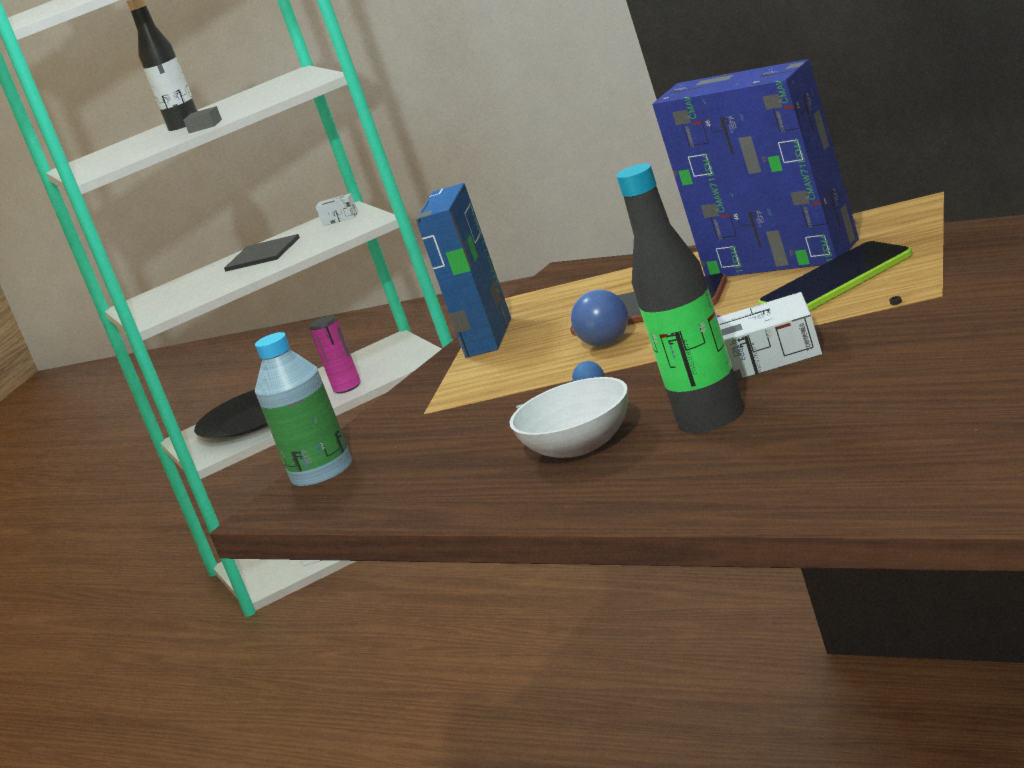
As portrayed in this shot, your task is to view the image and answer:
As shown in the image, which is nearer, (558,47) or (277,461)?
(277,461)

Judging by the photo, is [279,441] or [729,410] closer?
[729,410]

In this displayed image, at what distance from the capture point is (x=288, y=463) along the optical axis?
6.203ft

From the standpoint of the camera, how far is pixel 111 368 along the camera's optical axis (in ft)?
17.320

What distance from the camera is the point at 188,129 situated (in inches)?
132.87

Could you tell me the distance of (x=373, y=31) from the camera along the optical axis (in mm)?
4685

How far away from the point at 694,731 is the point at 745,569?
0.439 metres

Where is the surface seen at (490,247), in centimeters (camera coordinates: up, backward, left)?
(33.1, -483.4, 5.2)

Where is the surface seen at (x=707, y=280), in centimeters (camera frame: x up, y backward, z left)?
(10.6, -203.2, -19.9)

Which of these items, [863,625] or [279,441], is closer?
[279,441]

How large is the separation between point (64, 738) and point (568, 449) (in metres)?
1.862

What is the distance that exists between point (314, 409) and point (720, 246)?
462 mm

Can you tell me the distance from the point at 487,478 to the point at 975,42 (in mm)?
853

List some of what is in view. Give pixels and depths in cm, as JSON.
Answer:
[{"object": "box", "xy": [757, 170], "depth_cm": 197.4}]

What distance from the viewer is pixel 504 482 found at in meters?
1.743

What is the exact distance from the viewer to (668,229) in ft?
5.444

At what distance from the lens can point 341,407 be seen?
3.527 metres

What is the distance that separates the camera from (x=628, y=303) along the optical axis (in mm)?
2046
